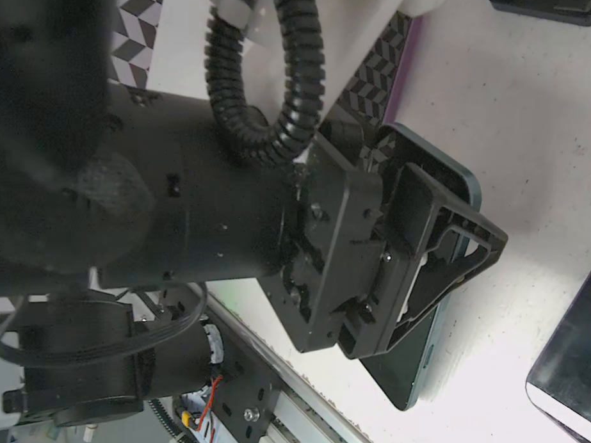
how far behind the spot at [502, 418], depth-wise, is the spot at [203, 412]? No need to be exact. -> About 17 cm.
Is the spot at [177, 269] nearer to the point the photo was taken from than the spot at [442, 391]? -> Yes.
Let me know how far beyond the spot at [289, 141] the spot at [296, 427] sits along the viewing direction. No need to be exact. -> About 20 cm.
